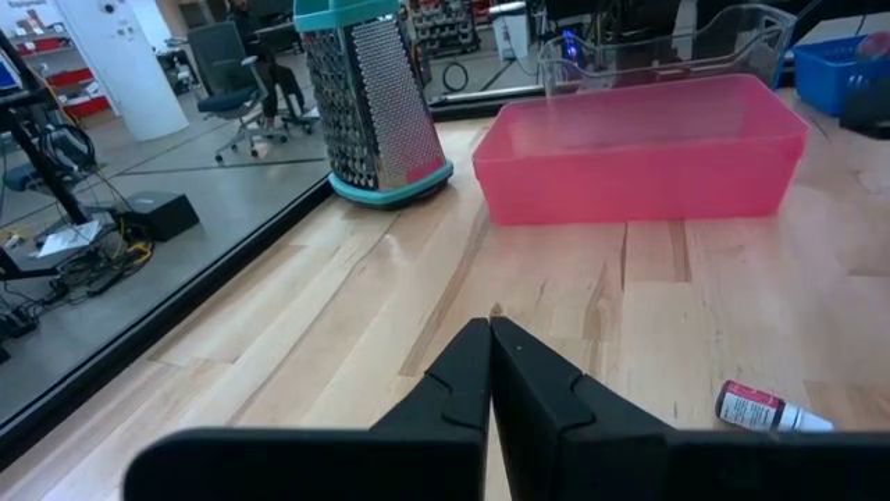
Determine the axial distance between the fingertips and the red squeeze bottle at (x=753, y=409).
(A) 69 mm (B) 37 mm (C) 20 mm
(A)
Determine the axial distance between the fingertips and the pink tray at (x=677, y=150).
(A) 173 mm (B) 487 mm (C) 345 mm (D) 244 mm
(D)
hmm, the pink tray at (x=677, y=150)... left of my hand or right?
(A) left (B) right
(B)
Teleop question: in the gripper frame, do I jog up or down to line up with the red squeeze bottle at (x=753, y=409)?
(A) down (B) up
(A)
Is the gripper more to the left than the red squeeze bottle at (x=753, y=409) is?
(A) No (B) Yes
(B)
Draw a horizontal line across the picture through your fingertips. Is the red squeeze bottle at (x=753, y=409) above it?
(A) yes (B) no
(B)
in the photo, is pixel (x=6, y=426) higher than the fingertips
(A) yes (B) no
(B)
